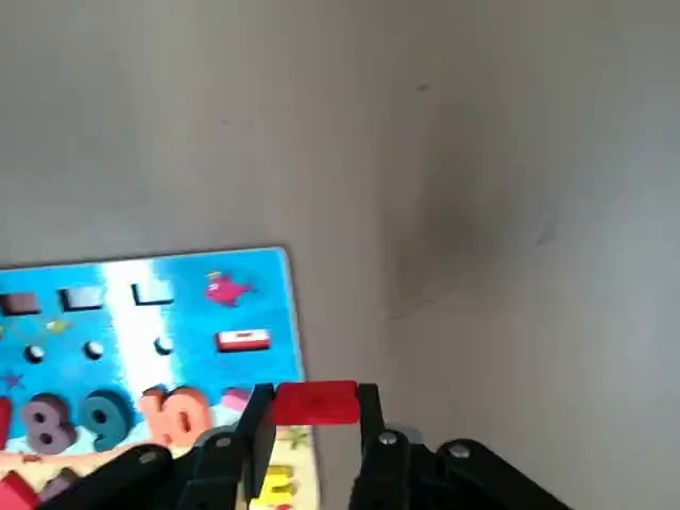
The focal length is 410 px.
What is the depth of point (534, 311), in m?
0.226
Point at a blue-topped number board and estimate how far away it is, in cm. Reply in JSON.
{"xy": [133, 351], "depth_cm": 24.4}
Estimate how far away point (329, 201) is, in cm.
22.0
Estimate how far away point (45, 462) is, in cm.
26.7
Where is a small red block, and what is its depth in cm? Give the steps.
Pixel: (324, 403)
Edge pixels: (315, 381), (317, 424)
Span in pixels = √((317 - 315)² + (424 - 381)²) = 43 px
Actual span ≈ 1.5 cm
Depth = focal length · actual span / span in pixels = 410 · 1.5 / 43 = 14.3 cm
